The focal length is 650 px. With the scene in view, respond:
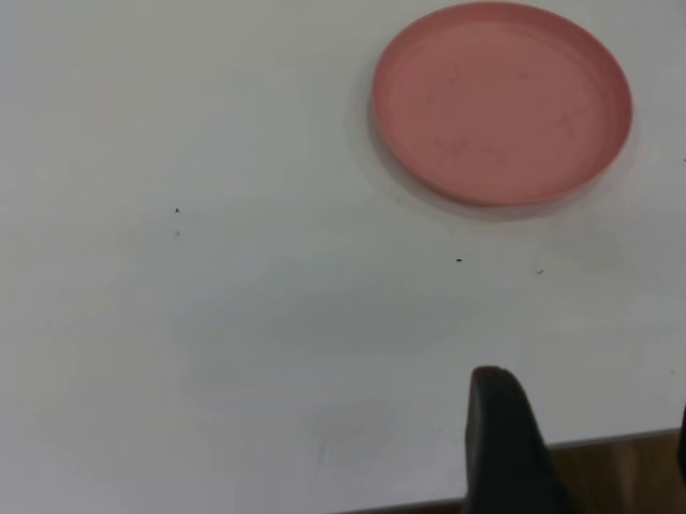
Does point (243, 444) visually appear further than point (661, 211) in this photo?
No

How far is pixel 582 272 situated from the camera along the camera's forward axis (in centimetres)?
46.8

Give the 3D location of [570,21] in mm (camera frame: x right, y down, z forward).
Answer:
(181, -200, 545)

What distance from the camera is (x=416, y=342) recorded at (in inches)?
17.58

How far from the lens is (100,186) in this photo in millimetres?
505

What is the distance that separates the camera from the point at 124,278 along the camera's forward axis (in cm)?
47.0

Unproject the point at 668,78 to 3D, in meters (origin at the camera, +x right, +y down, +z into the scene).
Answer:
(0.261, -0.154, 0.545)

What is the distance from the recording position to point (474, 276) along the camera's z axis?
468 mm

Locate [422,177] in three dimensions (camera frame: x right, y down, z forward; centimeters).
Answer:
(5.4, -6.5, 48.8)

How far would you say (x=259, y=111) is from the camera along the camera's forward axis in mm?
535

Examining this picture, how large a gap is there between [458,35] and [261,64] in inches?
6.64

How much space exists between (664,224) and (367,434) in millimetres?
267

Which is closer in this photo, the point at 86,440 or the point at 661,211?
the point at 86,440

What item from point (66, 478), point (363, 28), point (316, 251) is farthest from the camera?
point (363, 28)

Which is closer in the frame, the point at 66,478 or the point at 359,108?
the point at 66,478

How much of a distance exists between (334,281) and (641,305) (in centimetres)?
21.3

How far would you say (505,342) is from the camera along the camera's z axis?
0.446m

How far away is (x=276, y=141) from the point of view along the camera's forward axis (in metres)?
0.522

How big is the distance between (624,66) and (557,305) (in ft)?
0.759

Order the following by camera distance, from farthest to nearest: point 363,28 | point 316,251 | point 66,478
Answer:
point 363,28 → point 316,251 → point 66,478

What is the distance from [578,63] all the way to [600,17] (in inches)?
2.65

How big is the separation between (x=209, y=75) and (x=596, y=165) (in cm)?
31.9

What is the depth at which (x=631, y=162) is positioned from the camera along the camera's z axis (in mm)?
509
